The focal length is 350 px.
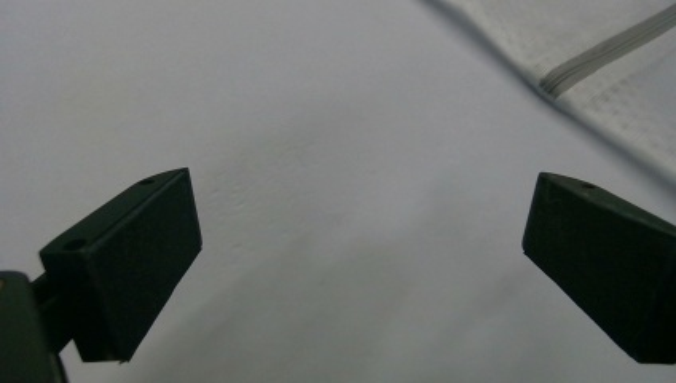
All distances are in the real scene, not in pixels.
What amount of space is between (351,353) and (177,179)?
80 millimetres

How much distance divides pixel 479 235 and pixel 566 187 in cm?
6.0

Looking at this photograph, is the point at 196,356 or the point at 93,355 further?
the point at 196,356

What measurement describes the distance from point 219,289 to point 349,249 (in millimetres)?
50

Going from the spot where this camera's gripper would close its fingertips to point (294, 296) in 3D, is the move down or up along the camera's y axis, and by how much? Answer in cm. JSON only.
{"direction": "down", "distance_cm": 3.6}

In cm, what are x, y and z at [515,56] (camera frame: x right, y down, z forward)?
(9.7, -7.4, 18.7)

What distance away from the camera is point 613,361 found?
0.119 meters

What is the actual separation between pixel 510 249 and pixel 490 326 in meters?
0.032

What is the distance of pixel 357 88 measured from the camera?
0.175 metres

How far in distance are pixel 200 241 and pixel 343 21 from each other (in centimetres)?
16.0

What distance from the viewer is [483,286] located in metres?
0.129

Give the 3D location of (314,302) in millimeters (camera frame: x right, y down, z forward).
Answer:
(-8, 40, 125)

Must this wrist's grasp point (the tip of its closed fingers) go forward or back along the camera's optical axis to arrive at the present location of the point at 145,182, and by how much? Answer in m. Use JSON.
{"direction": "back", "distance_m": 0.028}

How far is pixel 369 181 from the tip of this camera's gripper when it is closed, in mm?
39

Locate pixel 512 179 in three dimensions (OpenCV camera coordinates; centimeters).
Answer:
(7.7, -0.5, 15.1)

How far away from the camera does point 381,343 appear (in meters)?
0.119

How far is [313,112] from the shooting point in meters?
0.167

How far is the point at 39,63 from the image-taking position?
0.177 m

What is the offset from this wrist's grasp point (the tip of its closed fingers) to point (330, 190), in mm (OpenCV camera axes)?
(-13, -2, 35)

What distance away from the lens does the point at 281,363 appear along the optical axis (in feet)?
0.378

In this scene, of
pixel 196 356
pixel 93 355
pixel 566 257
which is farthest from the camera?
pixel 196 356

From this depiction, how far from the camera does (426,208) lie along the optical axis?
14.4 cm

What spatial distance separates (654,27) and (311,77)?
0.206 meters

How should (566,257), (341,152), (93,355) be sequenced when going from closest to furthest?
1. (93,355)
2. (566,257)
3. (341,152)

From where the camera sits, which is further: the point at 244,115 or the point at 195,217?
the point at 244,115

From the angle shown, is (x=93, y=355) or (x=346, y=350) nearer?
(x=93, y=355)

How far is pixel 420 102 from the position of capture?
171 millimetres
